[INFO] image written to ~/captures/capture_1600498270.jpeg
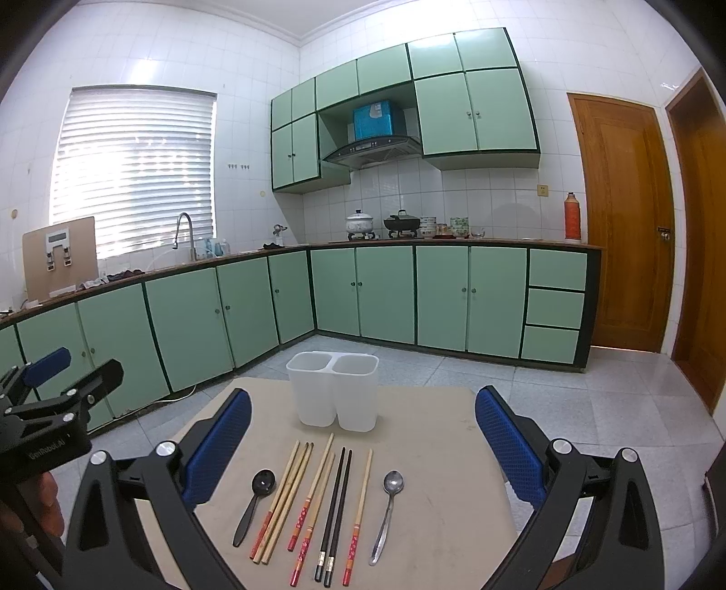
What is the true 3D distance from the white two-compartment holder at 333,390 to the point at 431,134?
About 179.0cm.
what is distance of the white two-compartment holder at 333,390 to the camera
About 43.9cm.
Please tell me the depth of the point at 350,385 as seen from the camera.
About 42.4cm.
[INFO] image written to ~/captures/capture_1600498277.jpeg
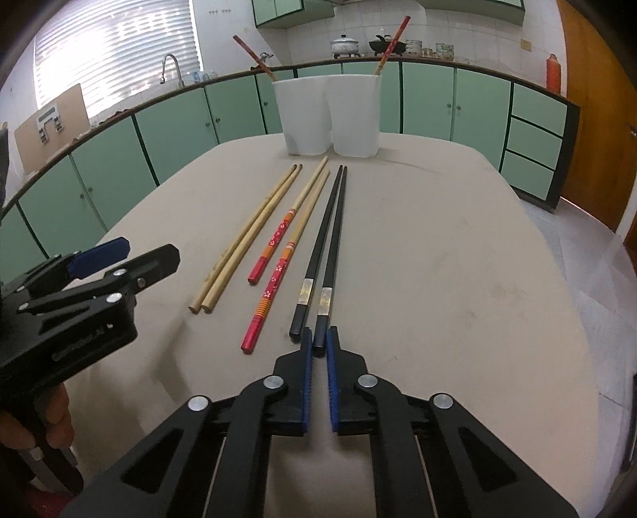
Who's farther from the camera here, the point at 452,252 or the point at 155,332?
The point at 452,252.
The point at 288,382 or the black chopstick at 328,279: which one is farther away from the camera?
The black chopstick at 328,279.
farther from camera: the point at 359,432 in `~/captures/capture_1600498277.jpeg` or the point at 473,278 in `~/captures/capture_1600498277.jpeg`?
The point at 473,278 in `~/captures/capture_1600498277.jpeg`.
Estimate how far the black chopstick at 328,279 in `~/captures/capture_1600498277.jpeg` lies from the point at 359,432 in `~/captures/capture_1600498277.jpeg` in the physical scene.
About 9.9cm.
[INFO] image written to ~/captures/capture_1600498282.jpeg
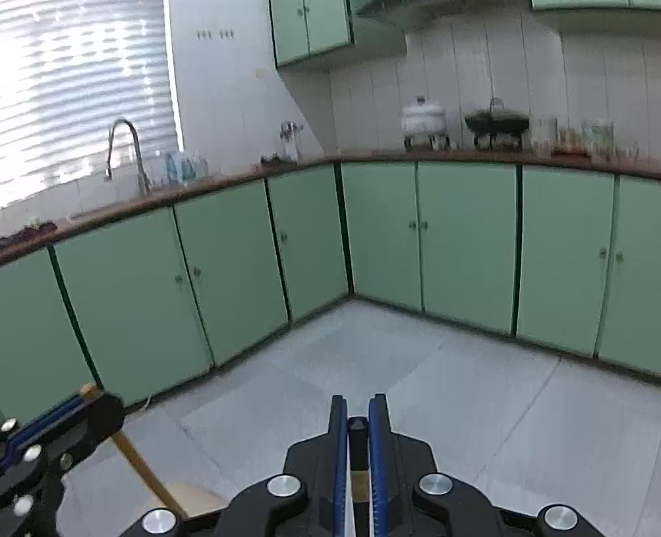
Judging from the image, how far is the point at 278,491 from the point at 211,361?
About 166.2cm.
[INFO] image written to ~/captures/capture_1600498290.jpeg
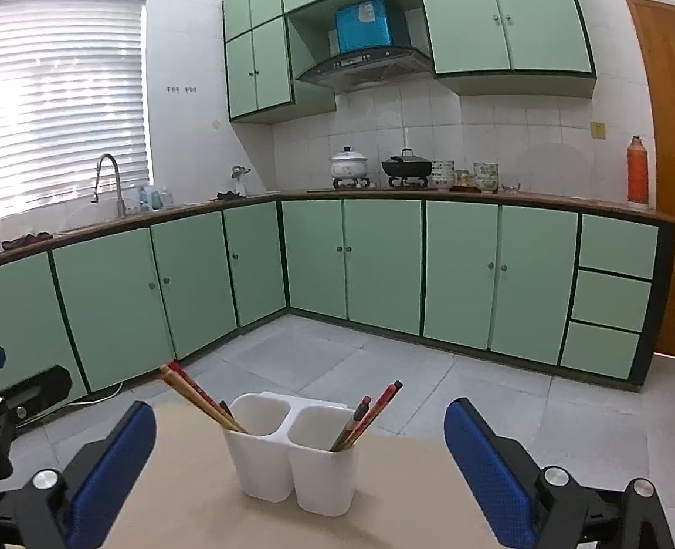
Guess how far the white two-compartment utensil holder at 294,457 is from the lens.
About 32.8cm.
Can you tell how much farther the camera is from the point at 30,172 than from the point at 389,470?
About 92.2cm.
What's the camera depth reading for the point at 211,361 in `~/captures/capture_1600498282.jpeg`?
About 162.2cm.
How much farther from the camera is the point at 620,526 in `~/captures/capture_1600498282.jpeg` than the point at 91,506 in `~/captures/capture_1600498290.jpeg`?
60.6cm.
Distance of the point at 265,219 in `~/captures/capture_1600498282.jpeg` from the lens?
About 175.2cm.
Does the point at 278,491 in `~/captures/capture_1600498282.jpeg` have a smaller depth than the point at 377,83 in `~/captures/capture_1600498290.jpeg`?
Yes.
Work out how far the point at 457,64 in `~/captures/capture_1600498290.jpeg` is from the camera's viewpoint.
About 142.5cm.
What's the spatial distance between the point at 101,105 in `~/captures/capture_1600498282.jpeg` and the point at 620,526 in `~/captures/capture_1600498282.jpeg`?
About 253.4cm.
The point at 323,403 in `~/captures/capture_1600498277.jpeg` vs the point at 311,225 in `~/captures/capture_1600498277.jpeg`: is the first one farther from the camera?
No.
